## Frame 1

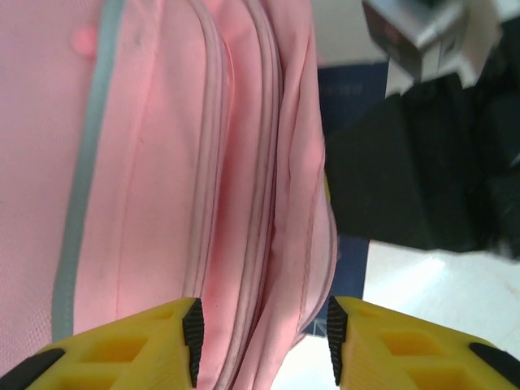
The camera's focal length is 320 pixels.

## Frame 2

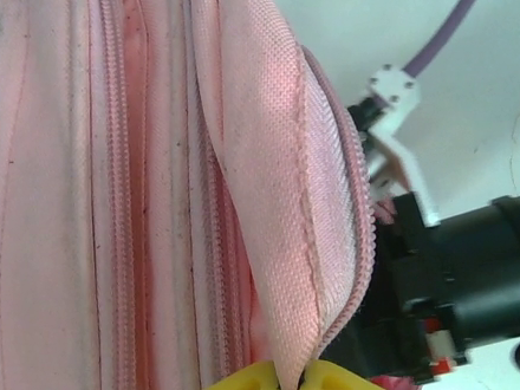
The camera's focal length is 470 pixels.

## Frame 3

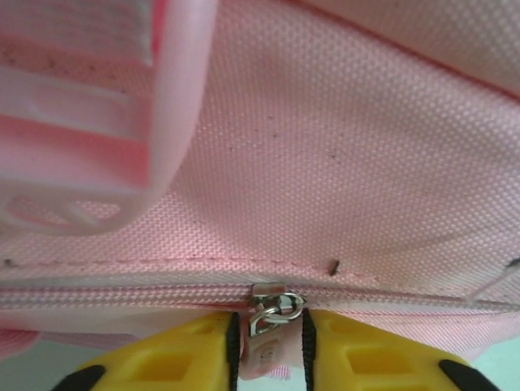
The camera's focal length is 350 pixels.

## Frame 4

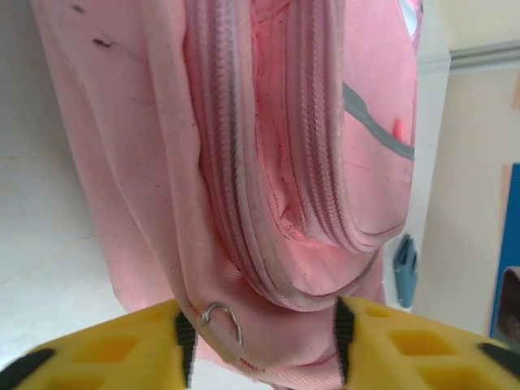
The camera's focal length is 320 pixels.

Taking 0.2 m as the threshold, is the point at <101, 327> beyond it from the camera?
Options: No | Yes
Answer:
No
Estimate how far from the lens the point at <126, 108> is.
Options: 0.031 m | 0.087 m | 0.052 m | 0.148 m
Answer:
0.087 m
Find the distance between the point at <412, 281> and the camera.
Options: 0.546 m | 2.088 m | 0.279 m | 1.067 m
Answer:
0.546 m
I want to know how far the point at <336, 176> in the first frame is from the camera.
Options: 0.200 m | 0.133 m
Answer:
0.133 m
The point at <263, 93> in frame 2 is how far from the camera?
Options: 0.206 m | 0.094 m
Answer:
0.094 m
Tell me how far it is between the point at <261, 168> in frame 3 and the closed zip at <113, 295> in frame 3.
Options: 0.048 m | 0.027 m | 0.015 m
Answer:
0.048 m
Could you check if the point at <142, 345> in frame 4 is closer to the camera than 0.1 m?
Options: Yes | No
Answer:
Yes
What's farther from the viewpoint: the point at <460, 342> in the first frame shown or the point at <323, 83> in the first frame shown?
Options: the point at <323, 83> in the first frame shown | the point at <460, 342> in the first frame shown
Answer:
the point at <323, 83> in the first frame shown
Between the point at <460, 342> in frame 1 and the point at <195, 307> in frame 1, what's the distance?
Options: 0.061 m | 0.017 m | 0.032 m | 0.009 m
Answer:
0.061 m
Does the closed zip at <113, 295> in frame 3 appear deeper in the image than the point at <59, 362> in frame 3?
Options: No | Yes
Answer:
No
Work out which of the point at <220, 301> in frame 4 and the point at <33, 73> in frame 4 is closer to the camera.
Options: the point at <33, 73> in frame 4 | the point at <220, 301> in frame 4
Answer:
the point at <220, 301> in frame 4
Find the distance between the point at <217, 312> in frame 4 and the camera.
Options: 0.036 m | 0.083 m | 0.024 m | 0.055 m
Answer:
0.083 m
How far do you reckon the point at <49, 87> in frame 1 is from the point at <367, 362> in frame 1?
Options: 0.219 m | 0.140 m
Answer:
0.219 m
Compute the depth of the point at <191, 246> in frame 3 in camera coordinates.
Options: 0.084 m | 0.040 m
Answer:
0.084 m
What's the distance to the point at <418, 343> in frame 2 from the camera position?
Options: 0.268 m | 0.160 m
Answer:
0.160 m
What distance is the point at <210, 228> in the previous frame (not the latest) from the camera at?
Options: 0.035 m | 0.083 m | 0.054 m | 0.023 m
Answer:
0.083 m
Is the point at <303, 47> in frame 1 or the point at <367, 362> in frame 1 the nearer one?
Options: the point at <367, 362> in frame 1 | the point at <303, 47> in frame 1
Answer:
the point at <367, 362> in frame 1
